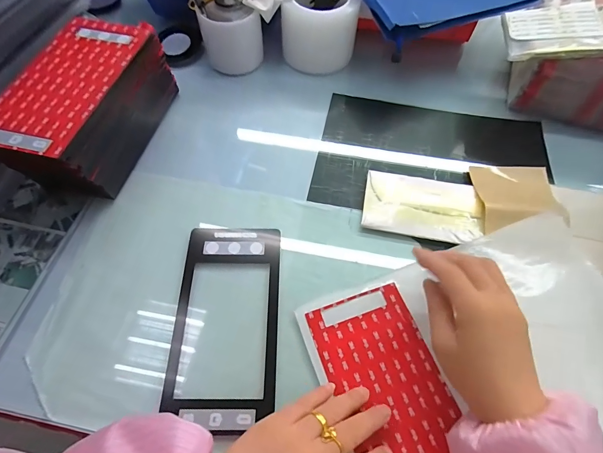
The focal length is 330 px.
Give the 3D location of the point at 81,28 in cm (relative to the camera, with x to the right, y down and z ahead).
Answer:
(-26.4, -23.8, 40.1)

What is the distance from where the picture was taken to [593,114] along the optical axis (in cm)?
45.1

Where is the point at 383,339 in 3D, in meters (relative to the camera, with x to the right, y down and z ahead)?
(0.079, 0.109, 0.323)

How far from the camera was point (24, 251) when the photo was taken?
369mm

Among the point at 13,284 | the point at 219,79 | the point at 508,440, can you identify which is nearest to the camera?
the point at 508,440

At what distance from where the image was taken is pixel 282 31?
505 mm

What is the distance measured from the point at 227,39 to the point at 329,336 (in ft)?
1.39

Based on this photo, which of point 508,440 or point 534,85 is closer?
point 508,440

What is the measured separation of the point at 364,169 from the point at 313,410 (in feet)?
0.93

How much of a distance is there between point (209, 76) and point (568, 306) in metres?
0.55

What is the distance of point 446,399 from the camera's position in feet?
0.97

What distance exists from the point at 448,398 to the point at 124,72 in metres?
0.46

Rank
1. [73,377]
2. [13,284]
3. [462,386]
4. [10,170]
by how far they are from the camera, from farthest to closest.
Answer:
1. [10,170]
2. [13,284]
3. [73,377]
4. [462,386]

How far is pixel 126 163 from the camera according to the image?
0.41 meters

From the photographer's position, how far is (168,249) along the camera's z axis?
382mm

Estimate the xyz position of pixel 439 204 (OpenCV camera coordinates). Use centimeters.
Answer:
(16.0, -2.6, 38.9)

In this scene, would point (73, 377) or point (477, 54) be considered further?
point (477, 54)

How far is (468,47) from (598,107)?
8.67 inches

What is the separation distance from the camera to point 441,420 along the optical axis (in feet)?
0.95

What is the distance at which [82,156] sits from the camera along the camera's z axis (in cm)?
33.4

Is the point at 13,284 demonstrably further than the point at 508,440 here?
Yes

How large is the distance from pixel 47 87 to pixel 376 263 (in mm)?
394

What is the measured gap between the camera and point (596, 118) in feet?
1.49
